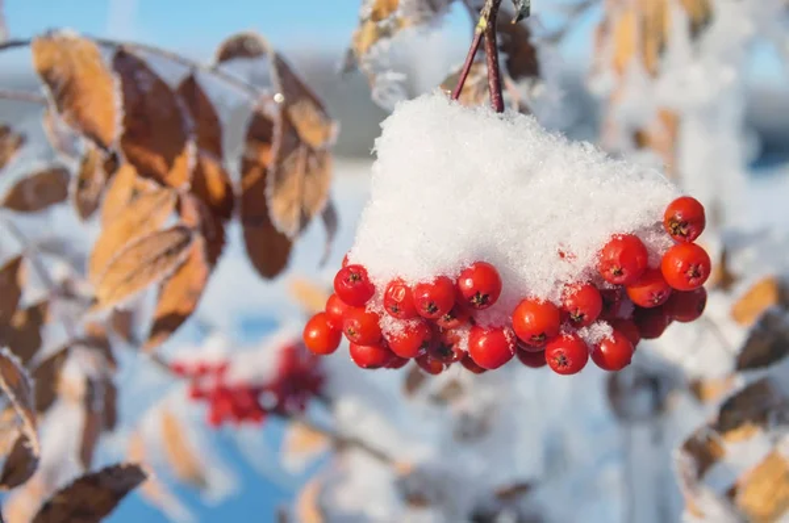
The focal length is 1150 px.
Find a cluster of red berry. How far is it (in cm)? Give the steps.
Position in the image: (533, 319)
Edge pixels: (304, 339), (702, 284)
Size in the image = √((702 − 304)² + (339 − 284)²) = 402 px
Real size ≈ 7.8 cm
Distance = focal length × real size ÷ size in the image = 1150 × 7.8 ÷ 402 = 22.3 cm
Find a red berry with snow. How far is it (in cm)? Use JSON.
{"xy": [622, 259], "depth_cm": 21.7}
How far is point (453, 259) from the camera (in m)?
0.222
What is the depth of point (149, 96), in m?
0.287
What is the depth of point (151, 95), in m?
0.288
